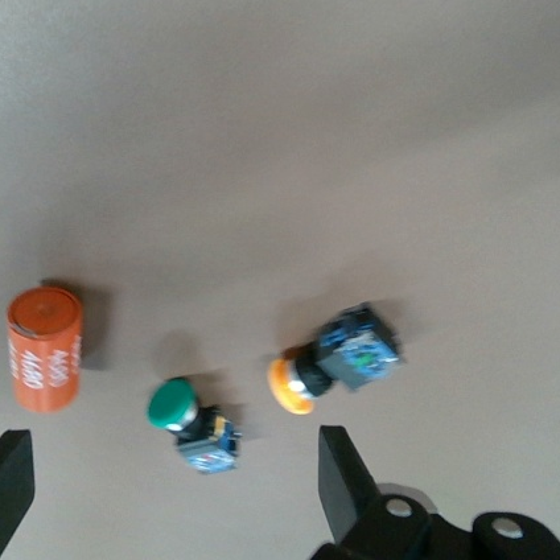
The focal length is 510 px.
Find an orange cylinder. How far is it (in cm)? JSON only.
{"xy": [44, 349], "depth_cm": 31.5}
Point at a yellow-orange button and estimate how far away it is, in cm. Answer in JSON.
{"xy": [337, 359], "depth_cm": 30.2}
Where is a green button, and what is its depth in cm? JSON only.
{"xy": [190, 421], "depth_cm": 36.2}
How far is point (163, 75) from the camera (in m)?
0.25
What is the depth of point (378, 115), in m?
0.24
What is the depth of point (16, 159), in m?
0.29
